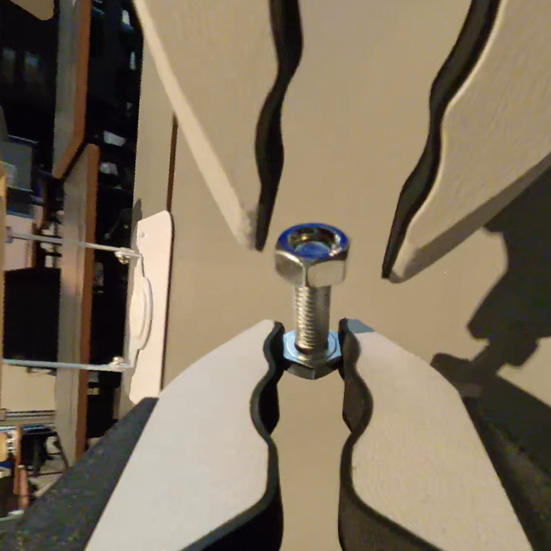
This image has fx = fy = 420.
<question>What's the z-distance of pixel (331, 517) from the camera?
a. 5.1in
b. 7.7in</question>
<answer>b.</answer>
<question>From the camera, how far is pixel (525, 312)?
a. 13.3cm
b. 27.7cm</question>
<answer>a.</answer>
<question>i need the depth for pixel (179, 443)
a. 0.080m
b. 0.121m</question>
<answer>a.</answer>
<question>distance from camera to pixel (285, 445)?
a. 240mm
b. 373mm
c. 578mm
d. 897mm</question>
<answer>a.</answer>
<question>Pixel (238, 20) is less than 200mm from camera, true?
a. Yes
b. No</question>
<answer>a.</answer>
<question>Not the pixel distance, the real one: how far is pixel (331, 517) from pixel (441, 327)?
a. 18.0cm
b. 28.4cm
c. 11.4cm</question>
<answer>c.</answer>
